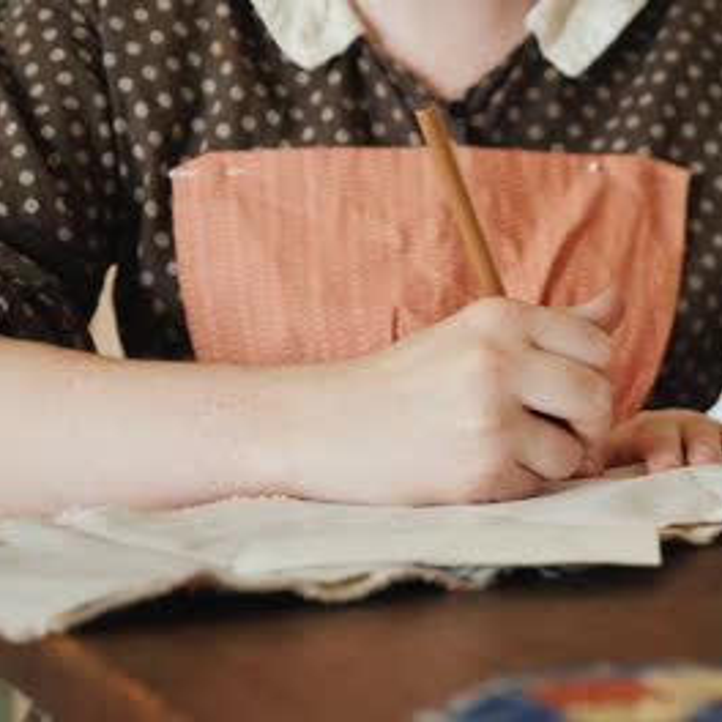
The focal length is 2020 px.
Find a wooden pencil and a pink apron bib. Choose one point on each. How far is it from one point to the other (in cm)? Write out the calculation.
Wooden pencil: pixel (460, 201), depth: about 70.9 cm
Pink apron bib: pixel (408, 247), depth: about 89.0 cm
Offset across the image: about 3.5 cm
Depth offset = 89.0 - 70.9 = 18.1 cm
Distance = sqrt(offset across the image^2 + depth offset^2) = sqrt(3.5^2 + 18.1^2) = 18.4 cm
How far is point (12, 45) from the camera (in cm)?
89.5
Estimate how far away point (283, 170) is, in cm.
89.8
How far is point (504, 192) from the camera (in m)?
0.920
